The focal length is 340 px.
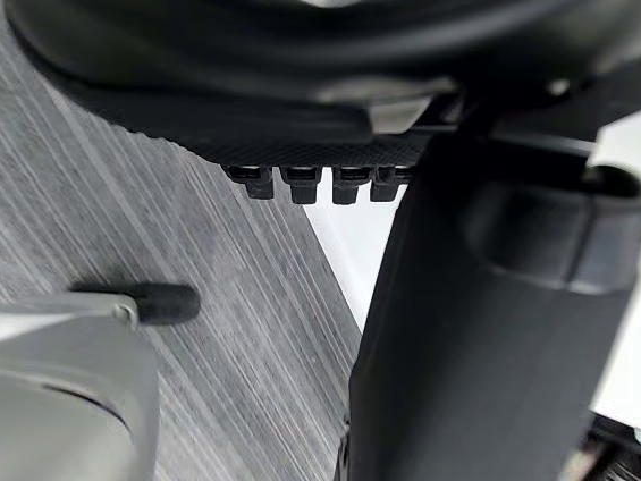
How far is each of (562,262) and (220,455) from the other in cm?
76.7

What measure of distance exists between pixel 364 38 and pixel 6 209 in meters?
0.617

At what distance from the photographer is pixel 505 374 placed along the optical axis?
43 mm

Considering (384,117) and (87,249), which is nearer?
(384,117)

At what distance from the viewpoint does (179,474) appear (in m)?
0.612

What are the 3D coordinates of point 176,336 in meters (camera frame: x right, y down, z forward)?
(-0.253, 0.168, 0.592)

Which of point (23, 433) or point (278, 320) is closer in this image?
point (23, 433)

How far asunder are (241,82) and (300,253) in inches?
24.77

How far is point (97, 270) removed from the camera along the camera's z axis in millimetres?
524

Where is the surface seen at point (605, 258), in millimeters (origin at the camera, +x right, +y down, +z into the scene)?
(33, 2, 39)

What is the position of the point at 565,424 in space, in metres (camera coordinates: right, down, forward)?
(0.033, 0.025, 0.045)

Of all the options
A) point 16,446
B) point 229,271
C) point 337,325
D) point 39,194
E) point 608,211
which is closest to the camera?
point 608,211

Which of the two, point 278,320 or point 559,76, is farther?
point 278,320

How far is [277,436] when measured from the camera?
2.292 feet

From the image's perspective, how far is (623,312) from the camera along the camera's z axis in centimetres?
4.1

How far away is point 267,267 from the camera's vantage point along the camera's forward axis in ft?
2.128

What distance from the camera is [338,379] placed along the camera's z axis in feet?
2.476

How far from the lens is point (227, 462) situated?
65.2cm

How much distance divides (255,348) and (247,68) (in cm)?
66.4

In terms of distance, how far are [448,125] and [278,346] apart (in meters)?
0.673

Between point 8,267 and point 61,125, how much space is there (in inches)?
8.48

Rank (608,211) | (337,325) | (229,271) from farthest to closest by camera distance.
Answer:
(337,325)
(229,271)
(608,211)

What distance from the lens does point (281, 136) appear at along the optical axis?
0.062 meters
